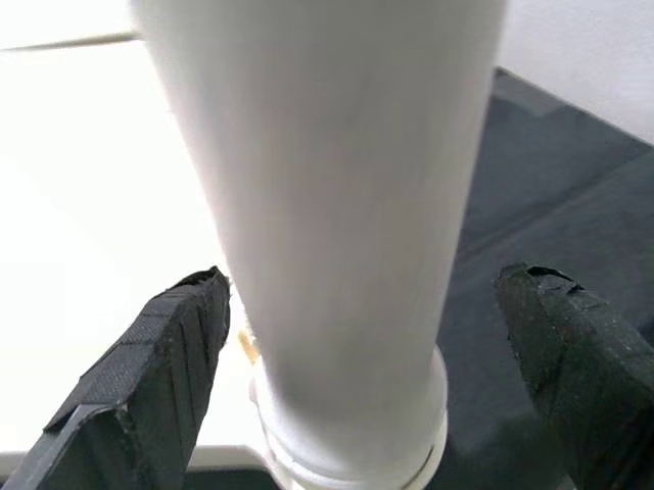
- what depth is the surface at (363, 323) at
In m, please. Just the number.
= 0.067
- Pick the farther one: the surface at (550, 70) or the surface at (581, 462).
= surface at (550, 70)
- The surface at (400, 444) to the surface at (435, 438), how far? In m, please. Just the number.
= 0.015
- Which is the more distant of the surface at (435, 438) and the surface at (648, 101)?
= surface at (648, 101)
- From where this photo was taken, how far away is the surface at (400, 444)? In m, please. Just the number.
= 0.094
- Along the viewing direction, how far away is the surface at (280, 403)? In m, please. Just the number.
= 0.093
